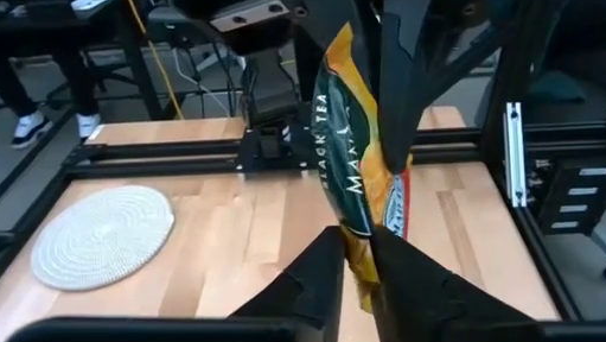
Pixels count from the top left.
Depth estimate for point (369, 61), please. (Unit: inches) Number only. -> 5.4
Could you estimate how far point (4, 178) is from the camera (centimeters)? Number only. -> 210.3
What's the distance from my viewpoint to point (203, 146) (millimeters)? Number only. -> 698
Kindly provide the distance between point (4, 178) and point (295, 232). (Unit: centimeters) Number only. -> 221.5
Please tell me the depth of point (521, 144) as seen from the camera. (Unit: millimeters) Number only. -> 543
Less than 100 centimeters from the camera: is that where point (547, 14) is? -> Yep.
